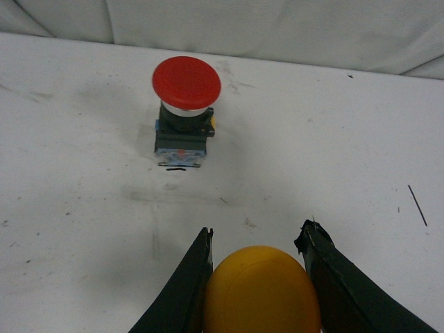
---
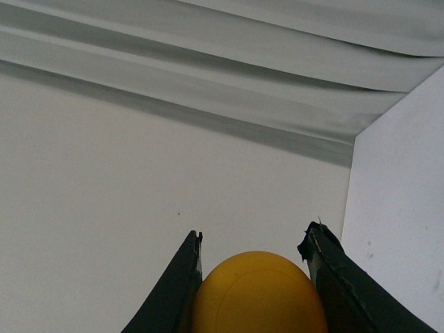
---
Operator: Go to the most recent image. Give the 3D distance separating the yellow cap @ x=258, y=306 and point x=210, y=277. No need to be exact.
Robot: about 14 mm
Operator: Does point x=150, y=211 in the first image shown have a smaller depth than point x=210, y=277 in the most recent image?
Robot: no
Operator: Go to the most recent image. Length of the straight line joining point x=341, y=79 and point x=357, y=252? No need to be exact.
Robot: about 378 mm
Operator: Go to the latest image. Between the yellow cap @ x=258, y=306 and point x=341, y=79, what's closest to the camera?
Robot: the yellow cap @ x=258, y=306
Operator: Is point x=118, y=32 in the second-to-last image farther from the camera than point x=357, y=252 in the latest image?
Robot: no
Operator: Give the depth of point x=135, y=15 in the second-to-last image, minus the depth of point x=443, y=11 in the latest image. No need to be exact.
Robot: -221 mm
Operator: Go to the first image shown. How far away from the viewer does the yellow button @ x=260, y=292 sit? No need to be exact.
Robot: about 78 mm
